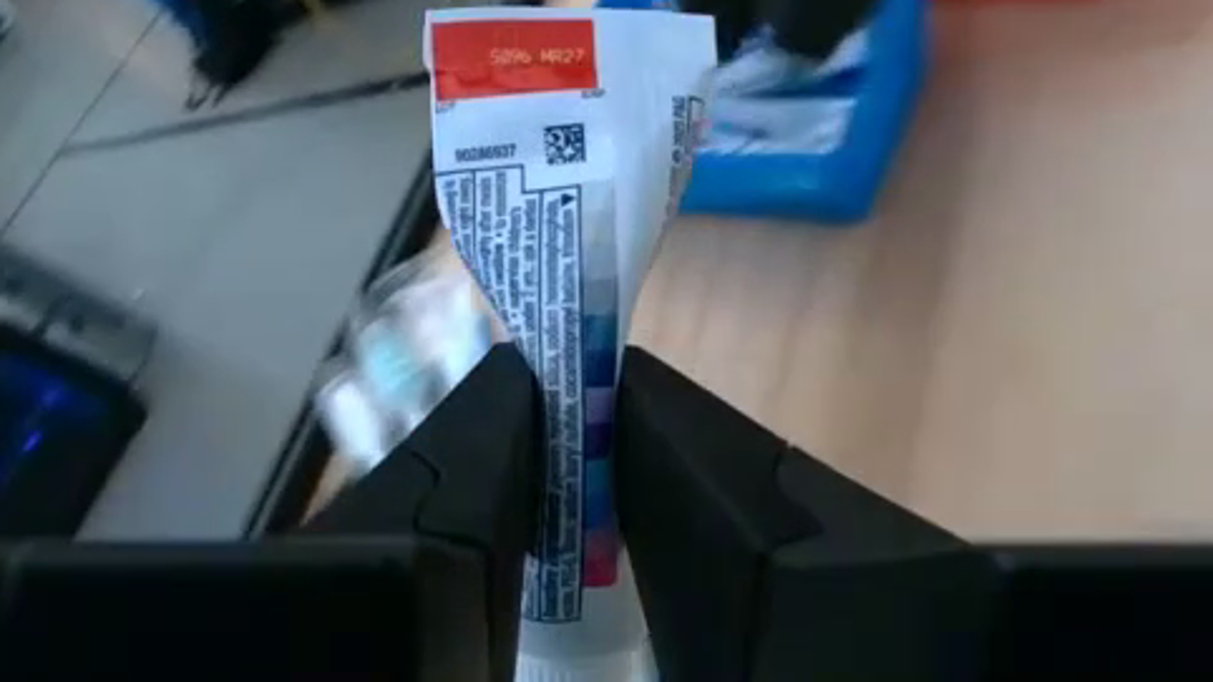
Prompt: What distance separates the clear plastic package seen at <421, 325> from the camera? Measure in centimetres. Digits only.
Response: 31.9

